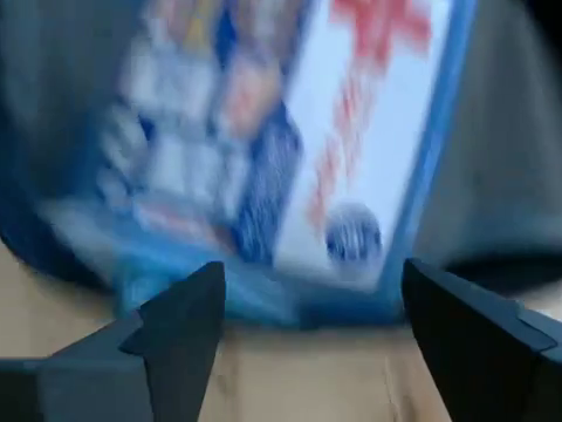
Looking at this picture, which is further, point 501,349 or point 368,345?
point 368,345

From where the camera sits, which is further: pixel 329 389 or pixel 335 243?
pixel 329 389

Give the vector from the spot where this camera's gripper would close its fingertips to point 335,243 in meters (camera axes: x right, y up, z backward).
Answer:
(0.010, 0.007, -0.034)

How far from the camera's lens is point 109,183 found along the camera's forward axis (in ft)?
0.461

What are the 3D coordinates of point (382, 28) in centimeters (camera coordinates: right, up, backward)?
(4.0, 7.2, -15.0)

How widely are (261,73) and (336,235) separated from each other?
6.8 cm

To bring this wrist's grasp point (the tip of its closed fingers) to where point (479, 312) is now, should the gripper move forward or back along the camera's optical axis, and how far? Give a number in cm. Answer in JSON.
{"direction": "back", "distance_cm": 3.7}

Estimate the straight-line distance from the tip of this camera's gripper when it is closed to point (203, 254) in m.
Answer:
0.050

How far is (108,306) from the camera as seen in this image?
0.182 m

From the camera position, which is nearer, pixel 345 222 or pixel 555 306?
pixel 345 222

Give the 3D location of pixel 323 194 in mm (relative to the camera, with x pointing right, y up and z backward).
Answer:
(16, 6, -143)

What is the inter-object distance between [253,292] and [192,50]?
0.095 metres

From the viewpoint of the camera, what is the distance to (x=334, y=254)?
14.3 centimetres

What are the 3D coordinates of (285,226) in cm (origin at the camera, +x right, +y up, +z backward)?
(0.1, -0.6, -14.1)

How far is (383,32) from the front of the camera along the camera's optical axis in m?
0.150

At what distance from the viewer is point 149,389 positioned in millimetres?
60

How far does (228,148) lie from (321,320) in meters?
0.075

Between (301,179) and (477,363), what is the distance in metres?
0.086

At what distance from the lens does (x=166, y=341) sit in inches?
2.57

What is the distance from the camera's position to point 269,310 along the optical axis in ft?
0.476

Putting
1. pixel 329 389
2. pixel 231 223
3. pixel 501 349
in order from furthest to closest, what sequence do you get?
1. pixel 329 389
2. pixel 231 223
3. pixel 501 349

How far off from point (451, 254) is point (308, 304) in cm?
11.2

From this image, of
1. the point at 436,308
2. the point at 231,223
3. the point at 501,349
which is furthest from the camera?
the point at 231,223

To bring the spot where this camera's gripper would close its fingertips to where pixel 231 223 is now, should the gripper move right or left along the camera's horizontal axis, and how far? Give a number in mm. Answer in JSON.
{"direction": "left", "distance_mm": 29}

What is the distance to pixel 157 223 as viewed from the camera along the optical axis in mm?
140

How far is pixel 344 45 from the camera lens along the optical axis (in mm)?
148

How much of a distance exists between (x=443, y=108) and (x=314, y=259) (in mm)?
80
